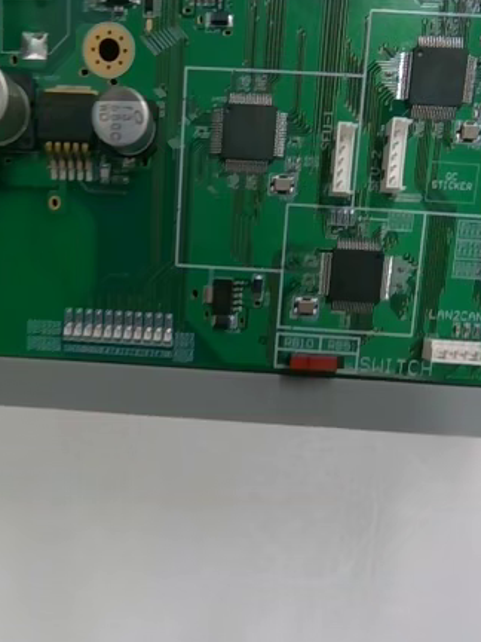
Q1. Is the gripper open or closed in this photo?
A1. No gripper fingers can be seen in the photo, so it cannot be determined whether the gripper is open or closed.

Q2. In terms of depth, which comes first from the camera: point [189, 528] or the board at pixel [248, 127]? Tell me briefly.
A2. That's the board at pixel [248, 127].

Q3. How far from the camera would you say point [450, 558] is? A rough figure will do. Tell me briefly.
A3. Its depth is about 26 cm.

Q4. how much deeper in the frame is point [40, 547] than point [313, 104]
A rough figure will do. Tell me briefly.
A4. Just about 15 cm.

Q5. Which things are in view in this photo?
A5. The photo shows a green circuit board carrying black chips, silver cylindrical capacitors, white connectors and a small red component, with a grey strip and a pale surface below it.

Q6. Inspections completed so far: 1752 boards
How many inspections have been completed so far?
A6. A total of 1752 boards have been inspected so far.

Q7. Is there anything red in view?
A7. Yes, there is something red in view.

